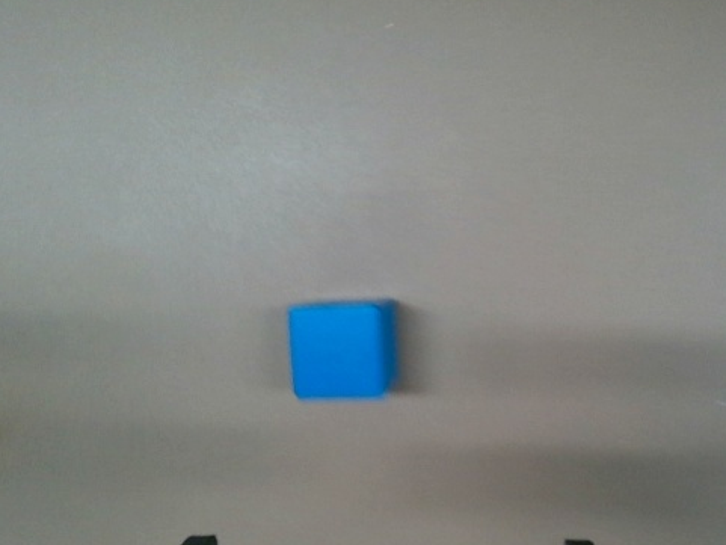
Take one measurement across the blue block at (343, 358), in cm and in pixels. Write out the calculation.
Physical size ≈ 5.1 cm
Endpoints: (341, 302), (345, 398)
Size in the image = √((345 − 341)² + (398 − 302)²) = 96 px
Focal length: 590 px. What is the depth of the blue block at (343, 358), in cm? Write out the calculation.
Depth = focal length × physical size ÷ size in the image = 590 × 5.1 ÷ 96 = 31.3 cm
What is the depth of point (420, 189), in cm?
34.1
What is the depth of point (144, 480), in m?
0.386
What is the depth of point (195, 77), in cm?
34.2
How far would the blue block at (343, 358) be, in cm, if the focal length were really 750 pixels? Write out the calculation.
Depth = focal length × physical size ÷ size in the image = 750 × 5.1 ÷ 96 = 39.8 cm
